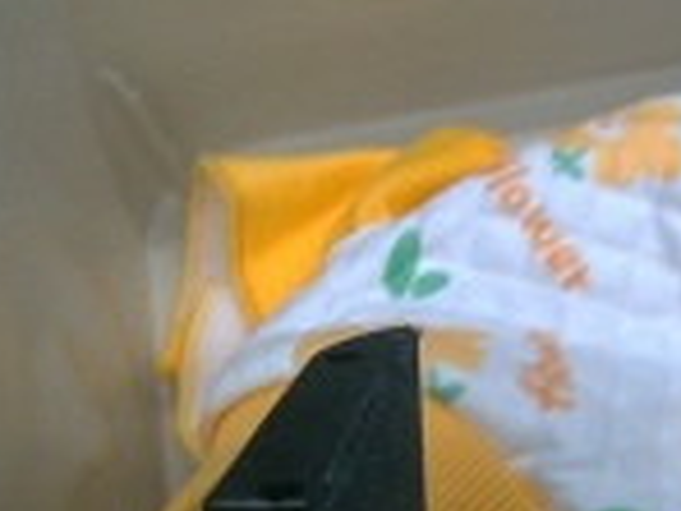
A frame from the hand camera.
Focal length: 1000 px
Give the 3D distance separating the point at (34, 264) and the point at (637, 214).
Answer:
~0.107 meters
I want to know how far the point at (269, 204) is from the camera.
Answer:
~0.214 meters
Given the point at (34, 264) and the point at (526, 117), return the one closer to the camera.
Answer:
the point at (34, 264)
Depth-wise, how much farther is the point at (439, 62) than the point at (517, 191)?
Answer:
~0.048 meters
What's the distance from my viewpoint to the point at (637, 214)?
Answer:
~0.187 meters
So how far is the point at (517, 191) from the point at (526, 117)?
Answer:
~0.060 meters
